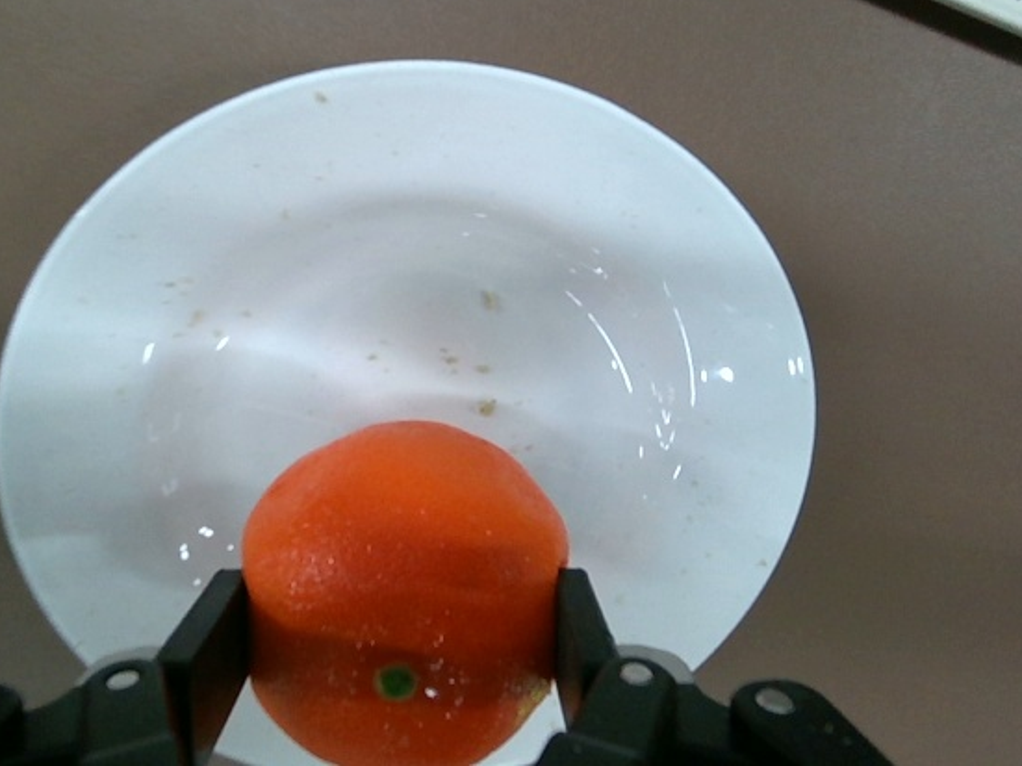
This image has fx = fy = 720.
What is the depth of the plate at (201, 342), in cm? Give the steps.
Real span ≈ 21.9 cm
Edge pixels: (1, 361), (811, 366)
Apparent span = √((811 - 1)² + (366 - 361)²) = 810 px
Depth = focal length × real span / apparent span = 720 × 21.9 / 810 = 19.5 cm
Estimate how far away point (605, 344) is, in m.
0.210
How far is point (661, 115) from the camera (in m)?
0.208
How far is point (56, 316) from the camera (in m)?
0.184
